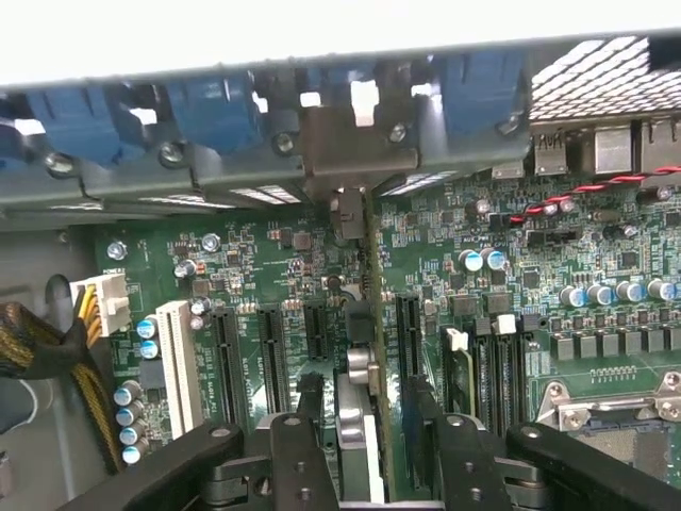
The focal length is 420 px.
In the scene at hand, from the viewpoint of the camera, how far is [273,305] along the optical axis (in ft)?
0.61

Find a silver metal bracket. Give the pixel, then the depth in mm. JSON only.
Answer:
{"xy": [347, 143], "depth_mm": 76}

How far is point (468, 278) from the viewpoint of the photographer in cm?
18.9

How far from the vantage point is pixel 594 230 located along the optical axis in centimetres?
18.8

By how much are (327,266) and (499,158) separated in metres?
0.12

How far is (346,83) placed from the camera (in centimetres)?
7.1

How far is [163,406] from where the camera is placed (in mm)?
191

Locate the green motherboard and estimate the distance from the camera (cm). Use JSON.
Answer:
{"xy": [511, 257], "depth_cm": 18.9}

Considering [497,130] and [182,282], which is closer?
[497,130]

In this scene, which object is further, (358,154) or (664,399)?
(664,399)

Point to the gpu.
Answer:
[355,318]

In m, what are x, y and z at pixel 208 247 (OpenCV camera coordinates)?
(-0.058, -0.006, 0.185)

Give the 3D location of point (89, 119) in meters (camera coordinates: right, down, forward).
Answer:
(-0.037, -0.021, 0.062)

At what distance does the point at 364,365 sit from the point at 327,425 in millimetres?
66

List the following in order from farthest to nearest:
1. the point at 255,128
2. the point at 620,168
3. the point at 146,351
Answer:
1. the point at 146,351
2. the point at 620,168
3. the point at 255,128

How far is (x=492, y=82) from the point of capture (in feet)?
0.20

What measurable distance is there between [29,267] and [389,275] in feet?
0.47

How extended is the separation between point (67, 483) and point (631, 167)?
25.4 cm

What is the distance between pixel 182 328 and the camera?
178 millimetres

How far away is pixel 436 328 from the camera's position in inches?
7.50
